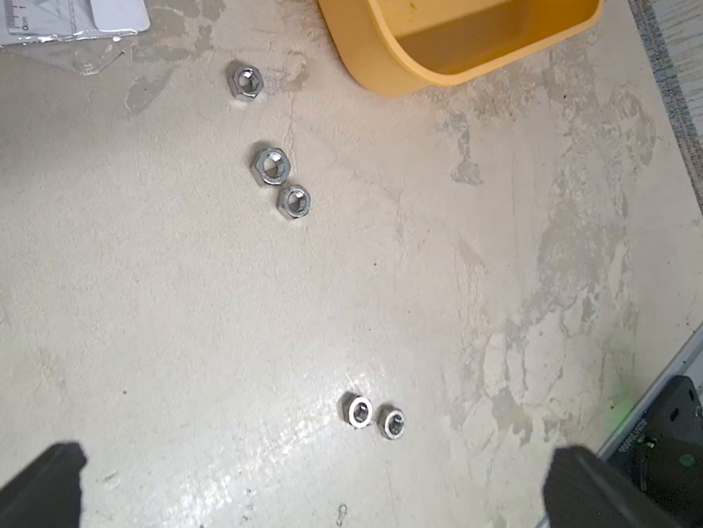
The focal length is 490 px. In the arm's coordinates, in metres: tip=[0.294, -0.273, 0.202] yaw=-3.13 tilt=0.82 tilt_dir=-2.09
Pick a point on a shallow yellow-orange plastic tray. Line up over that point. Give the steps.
Shallow yellow-orange plastic tray: at (429, 19)
Going straight down, the gripper lands at: (158, 370)
Gap right in the image ≈ 0.184 m
Gap up in the image ≈ 0.232 m
Image right, in the arm's axes = (cos(yaw), sin(yaw)) = (cos(-3.13), sin(-3.13)) = (-1.000, -0.012)
Image up, in the arm's axes = (-sin(yaw), cos(yaw)) = (0.012, -1.000)
Move = gap right × image right + gap up × image up = 0.184 × (-1.000, -0.012) + 0.232 × (0.012, -1.000) = (-0.181, -0.234) m
Target = tip + move = (0.294, -0.273) + (-0.181, -0.234) = (0.113, -0.507) m
Length of the move = √((-0.181)² + (-0.234)²) = 0.296 m
Lined up to begin with (within 0.02 m)? 0.296 ≥ 0.02, so no
